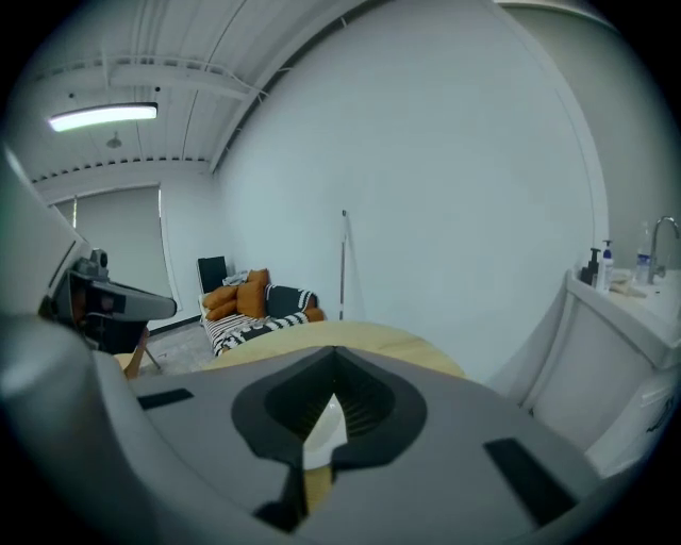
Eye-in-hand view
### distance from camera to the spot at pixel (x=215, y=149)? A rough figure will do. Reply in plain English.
Along the camera's viewing axis, the spot at pixel (x=215, y=149) is 78 in out.

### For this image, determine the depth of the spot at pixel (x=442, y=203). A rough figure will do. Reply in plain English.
Looking through the camera, the spot at pixel (x=442, y=203) is about 22 in away.

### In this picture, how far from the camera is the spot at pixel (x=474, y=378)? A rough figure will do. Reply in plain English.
The spot at pixel (x=474, y=378) is at a depth of 22 in.

